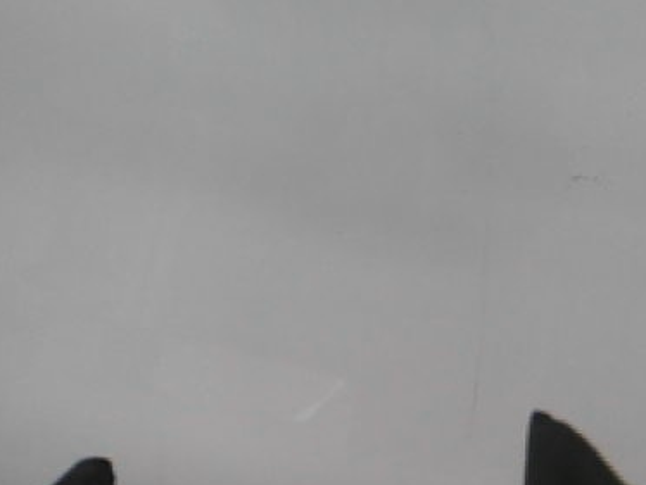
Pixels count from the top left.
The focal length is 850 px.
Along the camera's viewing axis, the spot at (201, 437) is 374 millimetres out.
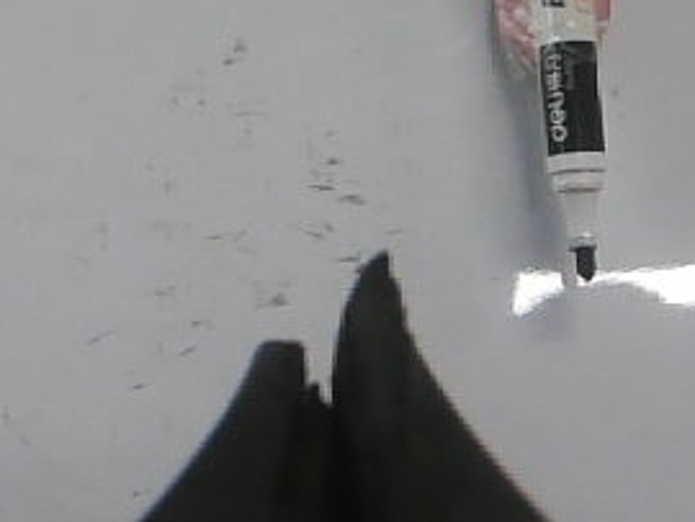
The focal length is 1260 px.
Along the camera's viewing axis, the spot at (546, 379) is 320 millimetres out.
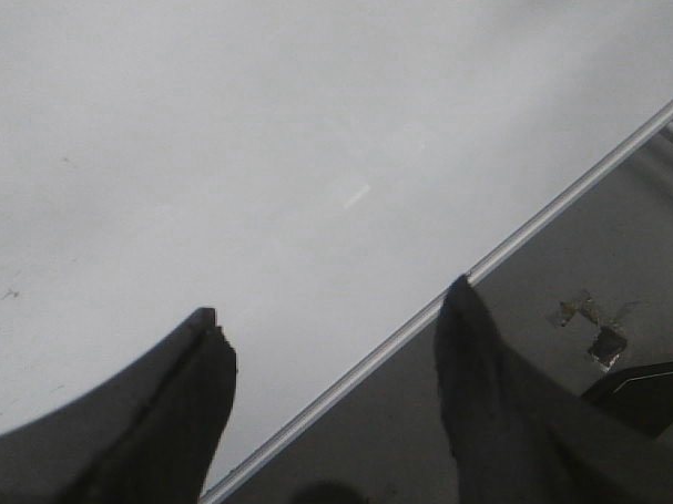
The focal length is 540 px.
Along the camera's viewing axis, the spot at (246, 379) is 392 millimetres out.
